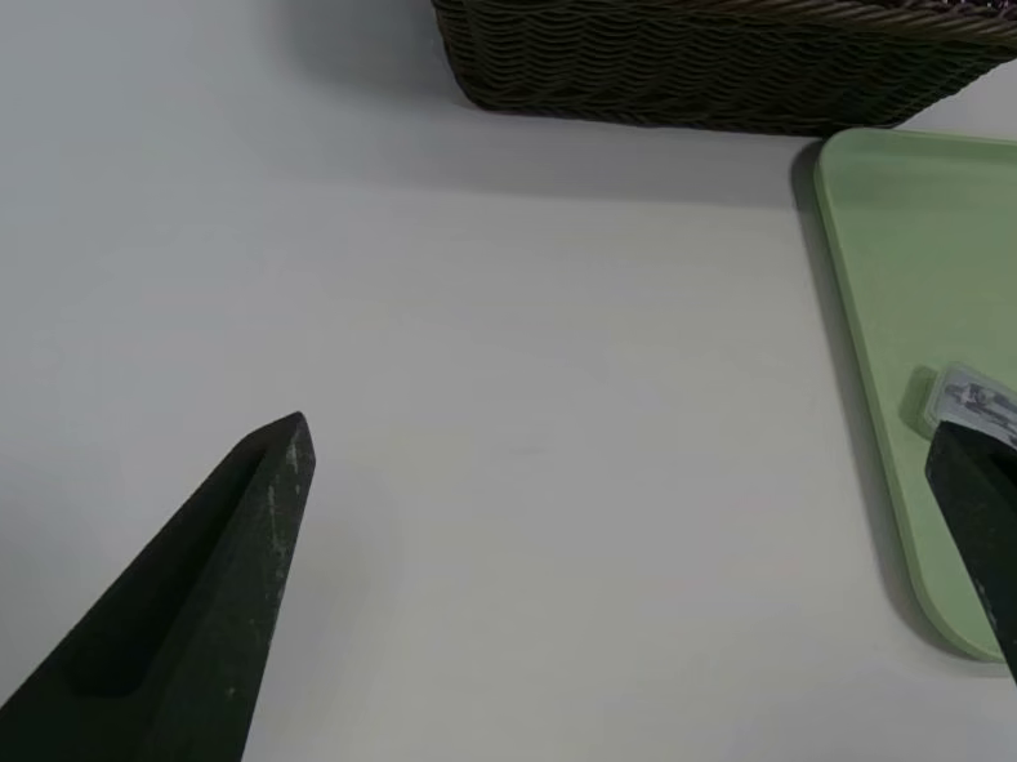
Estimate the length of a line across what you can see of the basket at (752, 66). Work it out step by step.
Physical span ≈ 23.8 cm
Edge pixels: (451, 67), (993, 67)
Span in the image = 993 − 451 = 542 px
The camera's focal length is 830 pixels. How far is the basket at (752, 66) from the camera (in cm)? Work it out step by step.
Distance = focal length × physical span ÷ span in the image = 830 × 23.8 ÷ 542 = 36.4 cm
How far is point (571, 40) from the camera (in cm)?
34.1
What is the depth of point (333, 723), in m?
0.27
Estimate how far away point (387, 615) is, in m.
0.29
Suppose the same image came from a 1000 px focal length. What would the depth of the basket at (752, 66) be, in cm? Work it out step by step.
Distance = focal length × physical span ÷ span in the image = 1000 × 23.8 ÷ 542 = 43.9 cm
